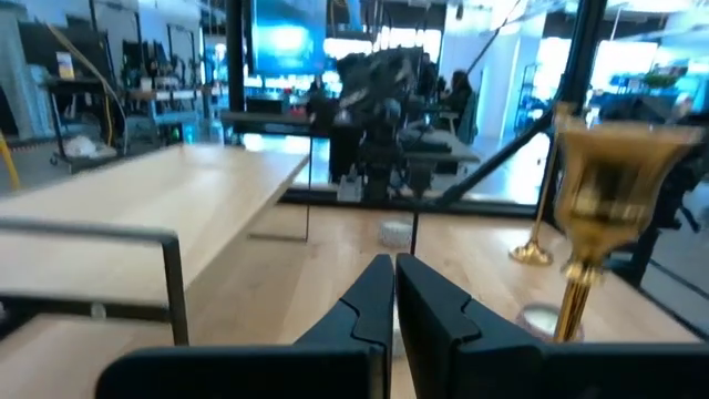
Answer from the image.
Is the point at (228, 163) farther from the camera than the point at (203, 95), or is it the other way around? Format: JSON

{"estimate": "point at (203, 95)"}

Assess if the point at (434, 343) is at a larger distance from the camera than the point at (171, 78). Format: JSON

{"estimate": false}

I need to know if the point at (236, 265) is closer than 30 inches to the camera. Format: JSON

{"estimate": true}

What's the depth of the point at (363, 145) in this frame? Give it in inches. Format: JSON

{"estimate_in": 29}

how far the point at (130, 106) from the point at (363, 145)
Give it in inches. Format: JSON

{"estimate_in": 186}

